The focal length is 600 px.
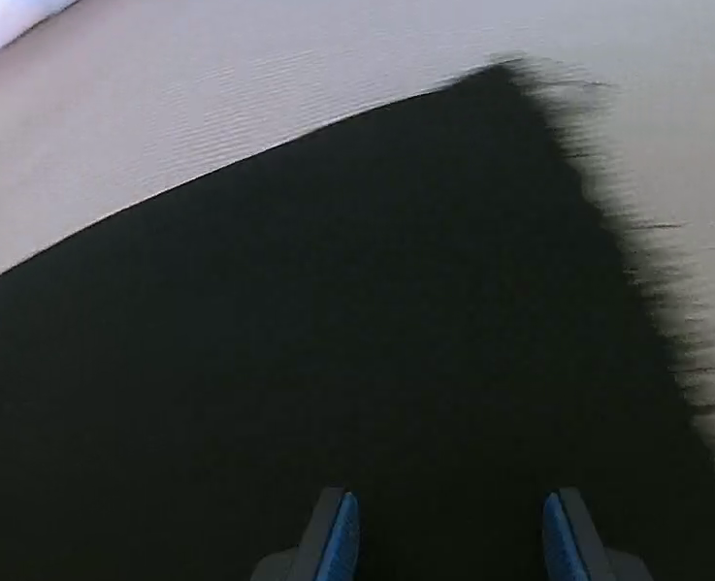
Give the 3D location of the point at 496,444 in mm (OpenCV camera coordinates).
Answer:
(31, 35, 132)

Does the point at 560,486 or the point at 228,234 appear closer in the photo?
the point at 560,486

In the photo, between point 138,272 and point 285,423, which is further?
point 138,272

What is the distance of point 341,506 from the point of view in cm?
10.8

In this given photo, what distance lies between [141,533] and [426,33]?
21.4 cm

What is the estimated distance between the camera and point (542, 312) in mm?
147

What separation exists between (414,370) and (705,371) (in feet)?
0.238

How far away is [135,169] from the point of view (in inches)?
9.79

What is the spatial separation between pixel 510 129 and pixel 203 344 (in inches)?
4.66

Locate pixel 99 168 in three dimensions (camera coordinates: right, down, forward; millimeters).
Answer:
(-122, -59, 262)

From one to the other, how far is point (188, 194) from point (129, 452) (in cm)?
10.1

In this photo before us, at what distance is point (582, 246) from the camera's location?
155 mm

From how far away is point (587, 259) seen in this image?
0.500 feet

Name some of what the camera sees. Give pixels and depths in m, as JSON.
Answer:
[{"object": "pants", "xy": [260, 351], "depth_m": 0.169}, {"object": "mat", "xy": [388, 338], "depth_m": 0.157}]

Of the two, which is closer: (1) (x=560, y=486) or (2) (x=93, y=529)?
(1) (x=560, y=486)

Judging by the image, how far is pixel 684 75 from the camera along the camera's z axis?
183 mm

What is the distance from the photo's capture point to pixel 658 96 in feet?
0.589

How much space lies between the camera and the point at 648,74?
0.615ft
